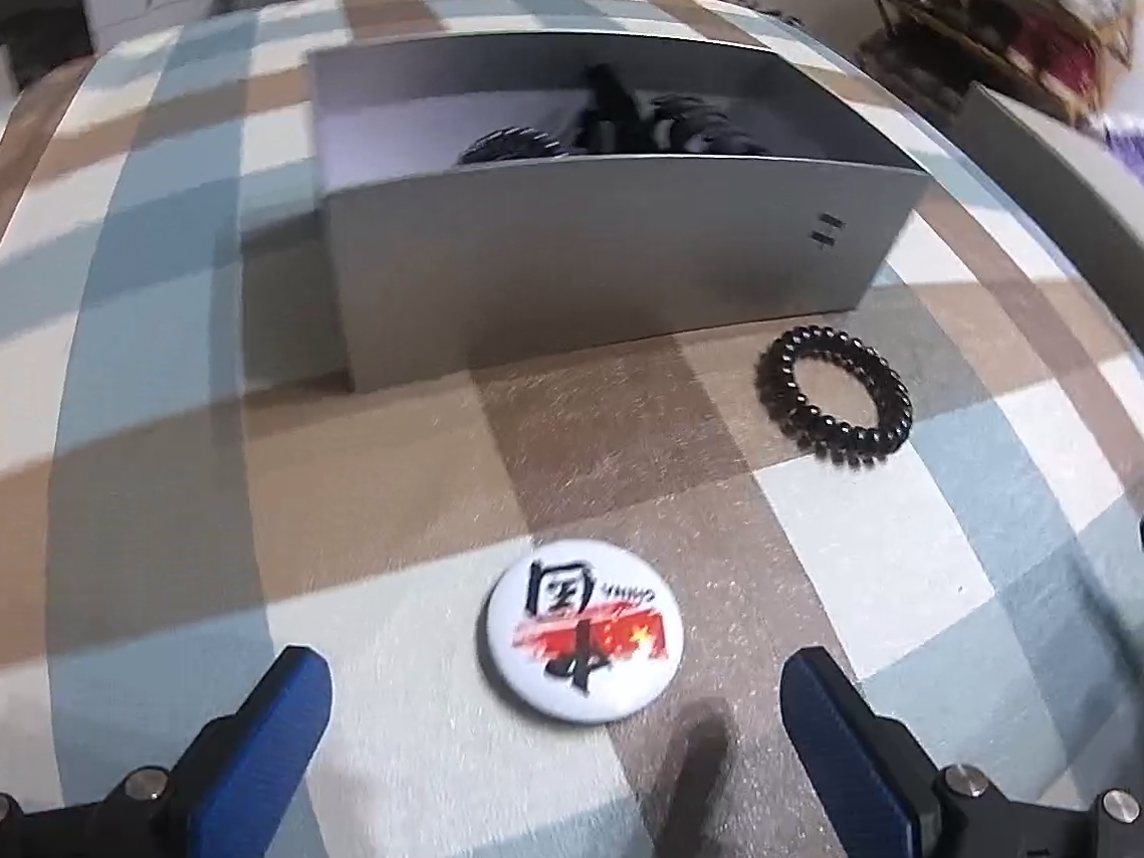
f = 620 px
<question>How wide do my fingers need to spread to hold the round badge?</question>
<answer>My estimate is 4.4 cm.</answer>
<question>Work out how far the round badge is from the camera's viewpoint.</question>
<answer>The depth is 12.9 cm.</answer>
<question>Guess how far the open grey box is from the lens.</question>
<answer>It's roughly 15.1 cm from the lens.</answer>
<question>What is the distance between the camera and the checked blanket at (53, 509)?</question>
<answer>Depth: 12.9 cm.</answer>
<question>Could you work out the distance between the checked blanket and the open grey box at (604, 270)?</question>
<answer>About 16.5 cm, straight-line.</answer>
